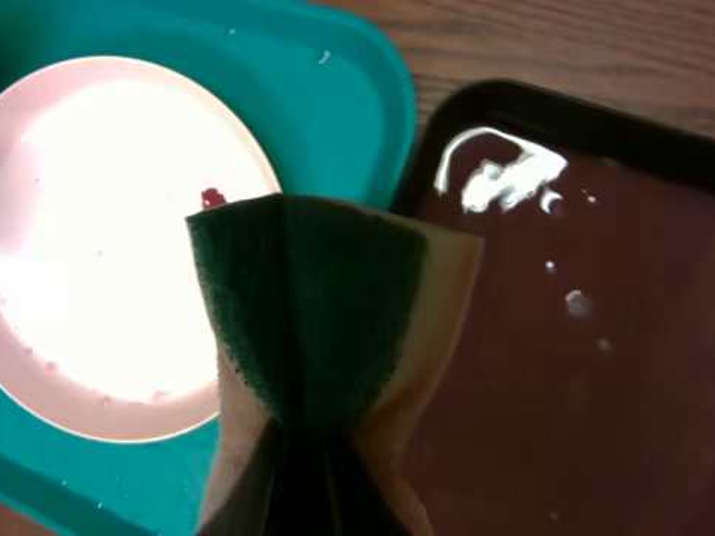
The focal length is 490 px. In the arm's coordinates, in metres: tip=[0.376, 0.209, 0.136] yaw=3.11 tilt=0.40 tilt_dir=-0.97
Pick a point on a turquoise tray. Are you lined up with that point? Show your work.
Turquoise tray: at (298, 64)
Where the gripper would land: (375, 310)
Offset right in the picture ≈ -0.039 m
Offset up in the picture ≈ 0.115 m
Picture right, in the arm's axes = (cos(yaw), sin(yaw)) = (cos(3.11), sin(3.11)) = (-1.000, 0.032)
Picture up, in the arm's axes = (-sin(yaw), cos(yaw)) = (-0.032, -1.000)
Move = offset right × picture right + offset up × picture up = -0.039 × (-1.000, 0.032) + 0.115 × (-0.032, -1.000) = (0.035, -0.116) m
Target = tip + move = (0.376, 0.209) + (0.035, -0.116) = (0.411, 0.093) m
Length of the move = √(0.035² + (-0.116)²) = 0.121 m
Lined up (within 0.02 m)? 0.121 ≥ 0.02, so no
